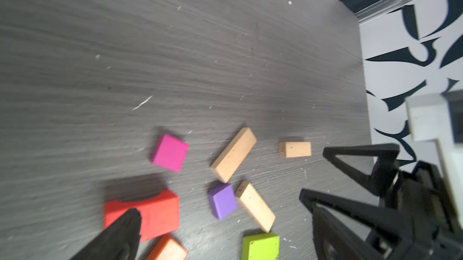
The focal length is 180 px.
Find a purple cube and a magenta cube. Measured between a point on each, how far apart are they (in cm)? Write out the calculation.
Purple cube: at (222, 201), depth ≈ 21.8 cm
Magenta cube: at (169, 154), depth ≈ 18.7 cm
Difference in the image plane ≈ 8.1 cm
Depth difference = 21.8 − 18.7 = 3.1 cm
Straight-line distance = √(difference in the image plane² + depth difference²) = √(8.1² + 3.1²) = 8.7 cm
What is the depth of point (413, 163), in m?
0.540
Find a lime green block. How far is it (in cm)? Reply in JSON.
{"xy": [261, 245], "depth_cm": 24.7}
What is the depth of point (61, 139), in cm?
15.1
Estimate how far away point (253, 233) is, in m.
0.260
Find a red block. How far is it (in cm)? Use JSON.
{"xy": [158, 209], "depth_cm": 16.2}
